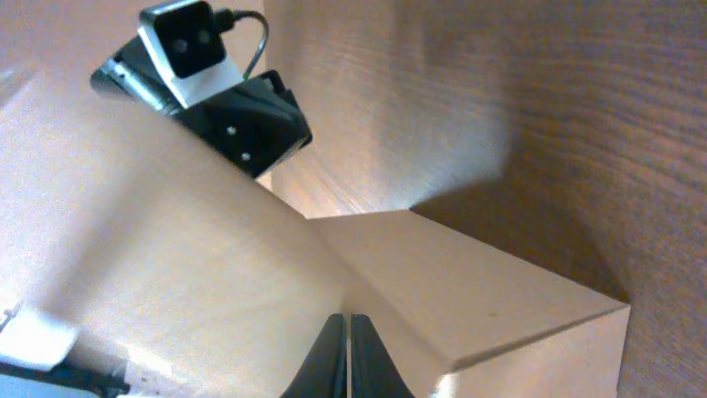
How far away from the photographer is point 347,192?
0.469 metres

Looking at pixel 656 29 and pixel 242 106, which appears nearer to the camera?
pixel 656 29

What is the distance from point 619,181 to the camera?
15.8 cm

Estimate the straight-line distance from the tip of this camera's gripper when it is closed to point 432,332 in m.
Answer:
0.048

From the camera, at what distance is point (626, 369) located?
165mm

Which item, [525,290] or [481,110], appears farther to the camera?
[481,110]

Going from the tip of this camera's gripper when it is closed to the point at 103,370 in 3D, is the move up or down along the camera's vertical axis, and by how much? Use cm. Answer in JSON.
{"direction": "down", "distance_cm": 15.6}

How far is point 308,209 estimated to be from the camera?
2.169ft

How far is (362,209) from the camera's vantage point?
0.429 m

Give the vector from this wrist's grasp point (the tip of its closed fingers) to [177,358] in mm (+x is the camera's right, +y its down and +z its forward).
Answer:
(-53, 15, 15)

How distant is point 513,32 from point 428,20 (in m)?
0.087

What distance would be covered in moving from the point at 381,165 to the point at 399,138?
0.046 m

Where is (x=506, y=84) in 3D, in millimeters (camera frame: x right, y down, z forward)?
(91, -66, 209)

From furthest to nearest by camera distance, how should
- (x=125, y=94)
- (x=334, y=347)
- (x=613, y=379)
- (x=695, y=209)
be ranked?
(x=125, y=94)
(x=613, y=379)
(x=695, y=209)
(x=334, y=347)

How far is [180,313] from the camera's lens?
0.112 m

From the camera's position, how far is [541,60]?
0.609ft

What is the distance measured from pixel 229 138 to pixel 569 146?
0.212 meters

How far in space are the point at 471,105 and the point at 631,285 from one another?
0.136 metres

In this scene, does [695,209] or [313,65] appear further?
[313,65]

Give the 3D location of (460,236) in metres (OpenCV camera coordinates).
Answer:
(0.079, 0.028, 0.259)

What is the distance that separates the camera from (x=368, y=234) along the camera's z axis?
24.7cm

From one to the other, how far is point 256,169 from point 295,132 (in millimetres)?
57

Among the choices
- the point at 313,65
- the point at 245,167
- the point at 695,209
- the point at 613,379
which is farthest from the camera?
the point at 313,65

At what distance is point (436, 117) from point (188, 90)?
7.31 inches

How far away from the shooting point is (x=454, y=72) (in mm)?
249

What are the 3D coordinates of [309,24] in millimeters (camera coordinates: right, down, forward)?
(-59, -253, 524)

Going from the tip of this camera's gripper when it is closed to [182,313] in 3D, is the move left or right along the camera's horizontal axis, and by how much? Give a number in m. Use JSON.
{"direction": "left", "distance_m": 0.052}
